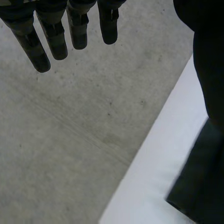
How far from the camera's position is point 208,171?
0.257 metres

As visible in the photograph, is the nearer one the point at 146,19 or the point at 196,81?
the point at 196,81

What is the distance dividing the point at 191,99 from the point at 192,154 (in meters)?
0.208

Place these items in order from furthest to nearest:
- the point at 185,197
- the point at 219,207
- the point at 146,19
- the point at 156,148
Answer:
1. the point at 146,19
2. the point at 156,148
3. the point at 185,197
4. the point at 219,207

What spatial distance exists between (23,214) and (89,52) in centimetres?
54.3

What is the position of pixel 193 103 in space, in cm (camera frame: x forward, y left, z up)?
(45.1, -20.3, 2.0)

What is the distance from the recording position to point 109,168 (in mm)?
583

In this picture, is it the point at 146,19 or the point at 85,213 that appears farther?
the point at 146,19

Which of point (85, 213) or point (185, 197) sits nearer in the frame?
point (185, 197)

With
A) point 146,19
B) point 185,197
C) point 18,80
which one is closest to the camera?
point 185,197

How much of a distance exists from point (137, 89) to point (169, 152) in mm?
325

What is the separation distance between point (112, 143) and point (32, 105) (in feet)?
0.920

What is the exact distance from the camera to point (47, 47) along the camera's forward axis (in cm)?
62.7

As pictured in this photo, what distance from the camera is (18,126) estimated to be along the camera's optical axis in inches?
21.55

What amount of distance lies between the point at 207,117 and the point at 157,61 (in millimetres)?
428

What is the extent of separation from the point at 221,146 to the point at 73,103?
0.452 meters

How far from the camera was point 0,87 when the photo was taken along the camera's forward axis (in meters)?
0.561

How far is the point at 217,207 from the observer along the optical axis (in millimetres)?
214

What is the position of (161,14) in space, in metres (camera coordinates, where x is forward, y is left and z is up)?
(0.790, -0.216, 0.423)

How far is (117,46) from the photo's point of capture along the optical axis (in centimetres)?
69.8

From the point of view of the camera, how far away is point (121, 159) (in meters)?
0.599

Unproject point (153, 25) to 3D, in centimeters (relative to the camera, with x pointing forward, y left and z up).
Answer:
(76.4, -17.3, 36.1)

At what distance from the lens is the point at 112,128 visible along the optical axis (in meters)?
0.617
